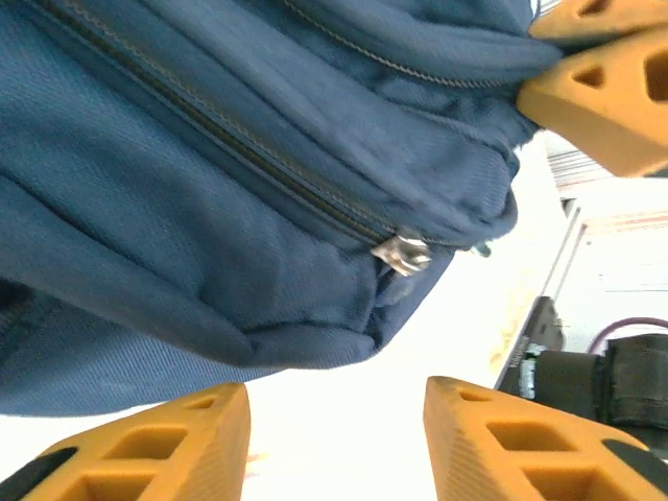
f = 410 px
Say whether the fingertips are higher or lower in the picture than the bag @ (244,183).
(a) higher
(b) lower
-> b
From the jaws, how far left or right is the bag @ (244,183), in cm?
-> Left by 1.8 cm.
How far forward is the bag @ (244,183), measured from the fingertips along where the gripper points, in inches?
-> 0.4 in.
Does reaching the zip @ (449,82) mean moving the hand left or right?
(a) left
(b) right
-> b
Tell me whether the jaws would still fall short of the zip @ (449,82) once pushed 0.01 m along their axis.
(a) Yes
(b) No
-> a
